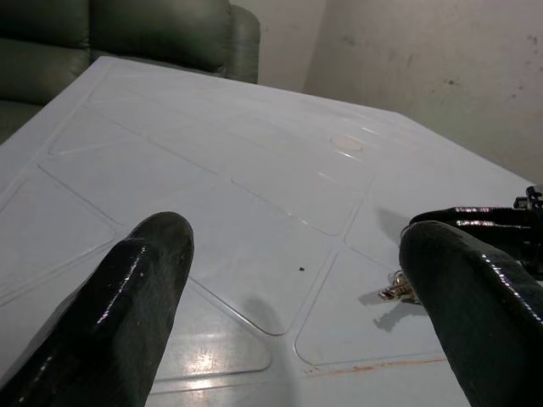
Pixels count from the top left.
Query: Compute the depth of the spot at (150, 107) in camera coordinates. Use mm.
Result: 468 mm.
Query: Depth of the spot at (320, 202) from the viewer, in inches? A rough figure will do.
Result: 12 in.
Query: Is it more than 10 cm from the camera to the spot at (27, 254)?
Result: Yes.
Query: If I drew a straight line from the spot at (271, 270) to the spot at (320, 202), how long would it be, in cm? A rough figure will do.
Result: 12 cm.
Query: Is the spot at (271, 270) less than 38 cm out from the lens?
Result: Yes.
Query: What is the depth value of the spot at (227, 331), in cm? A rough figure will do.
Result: 16 cm.
